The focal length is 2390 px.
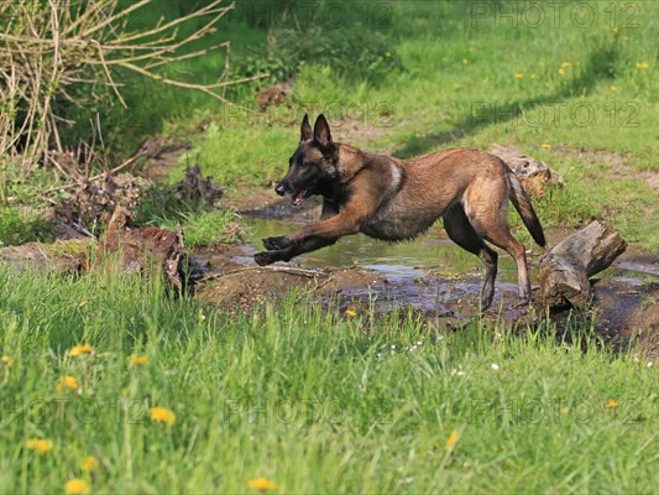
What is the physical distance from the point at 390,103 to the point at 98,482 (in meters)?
22.2

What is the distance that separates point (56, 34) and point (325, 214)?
566 cm

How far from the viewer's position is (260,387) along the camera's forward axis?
9377 mm

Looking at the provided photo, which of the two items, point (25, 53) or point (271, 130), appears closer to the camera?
point (25, 53)

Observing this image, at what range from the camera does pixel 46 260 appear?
1750cm

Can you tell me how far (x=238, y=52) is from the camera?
3187 centimetres

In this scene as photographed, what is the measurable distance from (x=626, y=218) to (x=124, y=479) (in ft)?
47.2

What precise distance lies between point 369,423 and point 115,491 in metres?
2.09

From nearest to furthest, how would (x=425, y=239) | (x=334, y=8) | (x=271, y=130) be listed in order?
(x=425, y=239) < (x=271, y=130) < (x=334, y=8)

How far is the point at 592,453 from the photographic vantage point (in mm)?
9002

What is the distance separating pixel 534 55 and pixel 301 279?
1381 centimetres

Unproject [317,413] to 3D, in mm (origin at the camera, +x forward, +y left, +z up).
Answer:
(9360, 48, -651)

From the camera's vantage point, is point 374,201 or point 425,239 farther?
point 425,239

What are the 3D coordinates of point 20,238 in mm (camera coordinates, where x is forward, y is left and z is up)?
(19532, 2521, 76)

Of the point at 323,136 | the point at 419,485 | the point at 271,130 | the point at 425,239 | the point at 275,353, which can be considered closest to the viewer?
the point at 419,485

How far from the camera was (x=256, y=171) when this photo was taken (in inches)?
1029

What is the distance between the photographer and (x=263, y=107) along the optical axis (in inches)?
1166

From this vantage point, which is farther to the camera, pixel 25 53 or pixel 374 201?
pixel 25 53

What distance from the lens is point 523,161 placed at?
71.5 ft

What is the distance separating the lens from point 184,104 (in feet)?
97.4

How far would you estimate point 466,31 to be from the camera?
34.3 metres

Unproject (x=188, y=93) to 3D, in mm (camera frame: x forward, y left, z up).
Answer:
(29965, 1765, 1927)

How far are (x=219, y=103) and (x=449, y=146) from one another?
4559 millimetres
